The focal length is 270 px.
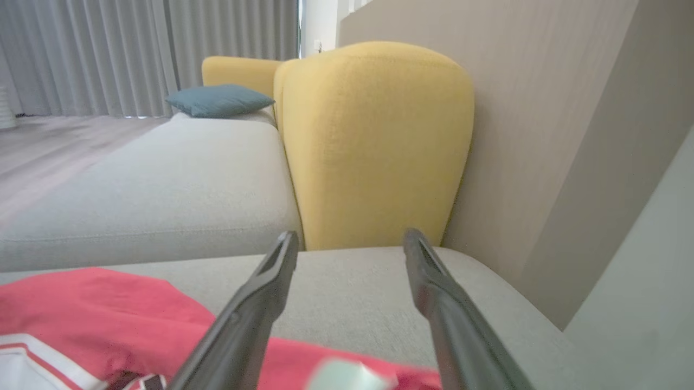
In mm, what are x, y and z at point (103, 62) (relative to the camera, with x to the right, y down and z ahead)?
(-2594, -1650, 2704)

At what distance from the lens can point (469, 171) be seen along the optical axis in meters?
0.548

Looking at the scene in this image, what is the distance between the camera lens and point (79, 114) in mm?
2848

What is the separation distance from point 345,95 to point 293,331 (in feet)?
1.134

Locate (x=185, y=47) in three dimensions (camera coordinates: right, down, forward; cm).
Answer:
(-178.2, -186.1, 286.2)

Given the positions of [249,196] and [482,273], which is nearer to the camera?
[482,273]

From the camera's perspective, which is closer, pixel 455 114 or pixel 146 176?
pixel 455 114

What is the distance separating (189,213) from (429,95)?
492 mm

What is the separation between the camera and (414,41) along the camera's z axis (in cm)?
73.5

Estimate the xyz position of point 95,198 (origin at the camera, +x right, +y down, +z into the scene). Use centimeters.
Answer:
(-50.3, -3.7, 51.6)

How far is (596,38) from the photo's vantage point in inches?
12.46

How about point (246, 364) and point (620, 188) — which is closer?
point (246, 364)

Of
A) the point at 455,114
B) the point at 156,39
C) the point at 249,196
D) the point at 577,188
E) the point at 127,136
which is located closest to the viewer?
the point at 577,188

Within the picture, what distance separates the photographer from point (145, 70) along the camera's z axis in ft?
9.304

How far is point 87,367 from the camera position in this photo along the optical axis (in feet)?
0.584

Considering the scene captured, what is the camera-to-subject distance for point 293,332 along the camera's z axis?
0.270m

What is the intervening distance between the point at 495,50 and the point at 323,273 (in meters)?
0.493

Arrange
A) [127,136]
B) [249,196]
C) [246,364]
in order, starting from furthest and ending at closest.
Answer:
1. [127,136]
2. [249,196]
3. [246,364]

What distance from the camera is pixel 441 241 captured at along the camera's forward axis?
620mm

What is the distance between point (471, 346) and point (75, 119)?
13.408 ft

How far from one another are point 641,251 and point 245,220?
2.487 feet

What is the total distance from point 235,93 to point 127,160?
0.979m

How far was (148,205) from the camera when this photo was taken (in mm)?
519
